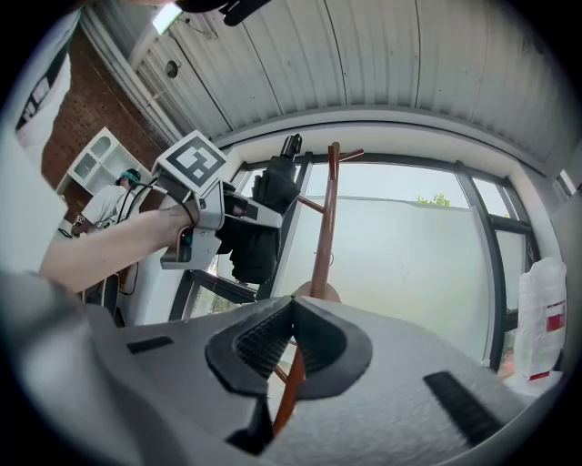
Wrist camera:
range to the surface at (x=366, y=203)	100 centimetres
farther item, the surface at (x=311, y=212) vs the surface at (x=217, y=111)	the surface at (x=217, y=111)
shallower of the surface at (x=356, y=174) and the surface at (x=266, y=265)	the surface at (x=266, y=265)
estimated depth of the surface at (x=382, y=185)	105 centimetres
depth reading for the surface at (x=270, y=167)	24 centimetres
